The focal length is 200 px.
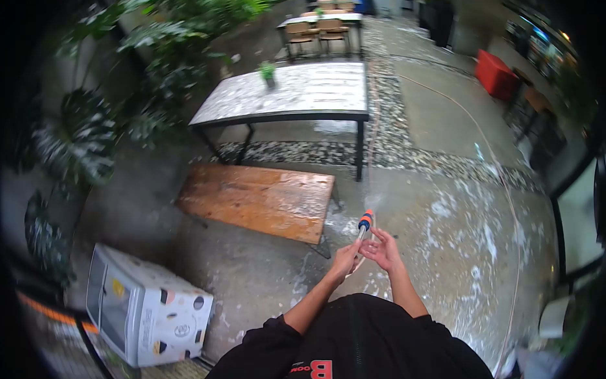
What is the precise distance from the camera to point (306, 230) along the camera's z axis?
36.96 inches

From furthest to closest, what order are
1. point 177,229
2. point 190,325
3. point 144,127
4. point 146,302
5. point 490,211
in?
point 177,229, point 490,211, point 190,325, point 144,127, point 146,302

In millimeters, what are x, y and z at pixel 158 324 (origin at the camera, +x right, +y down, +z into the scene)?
(-842, 764, 714)

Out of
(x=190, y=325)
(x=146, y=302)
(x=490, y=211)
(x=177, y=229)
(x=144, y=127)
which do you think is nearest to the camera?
(x=146, y=302)

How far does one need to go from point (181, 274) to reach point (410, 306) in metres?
1.758

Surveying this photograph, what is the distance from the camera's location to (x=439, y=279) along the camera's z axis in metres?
1.047

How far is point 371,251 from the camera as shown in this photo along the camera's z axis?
51.8cm

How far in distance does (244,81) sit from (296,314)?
158.8cm

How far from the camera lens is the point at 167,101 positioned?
111.0 centimetres

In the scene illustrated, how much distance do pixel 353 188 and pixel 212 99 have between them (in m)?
1.333

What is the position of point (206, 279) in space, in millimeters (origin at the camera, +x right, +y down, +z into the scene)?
(-813, 745, 1399)

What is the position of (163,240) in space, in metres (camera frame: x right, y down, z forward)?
(-1.296, 0.456, 1.470)

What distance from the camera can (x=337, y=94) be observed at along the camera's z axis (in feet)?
3.317

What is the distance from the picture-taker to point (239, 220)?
1.065 metres

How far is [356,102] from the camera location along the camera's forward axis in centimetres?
94.2

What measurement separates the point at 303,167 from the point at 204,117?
36.94 inches

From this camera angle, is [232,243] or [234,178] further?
[232,243]

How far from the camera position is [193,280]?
138.9 cm

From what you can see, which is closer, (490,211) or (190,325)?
(190,325)

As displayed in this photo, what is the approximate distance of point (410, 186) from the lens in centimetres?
145.2

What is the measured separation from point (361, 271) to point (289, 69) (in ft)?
5.052

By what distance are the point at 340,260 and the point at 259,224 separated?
2.129 feet

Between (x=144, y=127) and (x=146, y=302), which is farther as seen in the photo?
(x=144, y=127)
